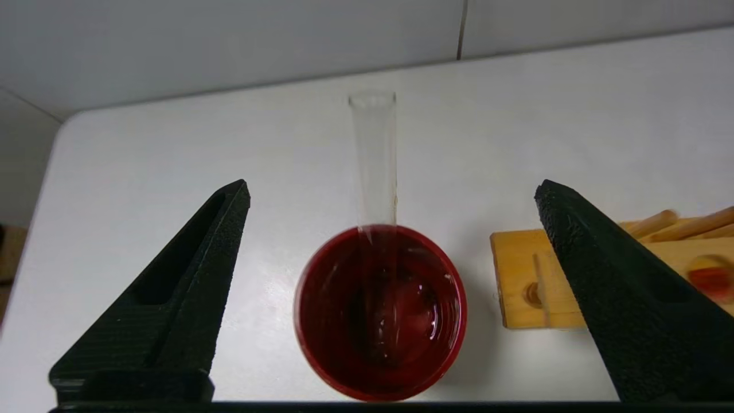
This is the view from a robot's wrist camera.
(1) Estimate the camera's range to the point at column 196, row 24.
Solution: It's about 10.9 in away.
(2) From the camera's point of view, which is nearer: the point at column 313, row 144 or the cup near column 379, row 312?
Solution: The cup near column 379, row 312, it seems.
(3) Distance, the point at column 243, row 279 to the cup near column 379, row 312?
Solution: Around 4.4 in, point to point.
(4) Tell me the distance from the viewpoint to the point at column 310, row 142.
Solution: It's roughly 12.4 in from the lens.
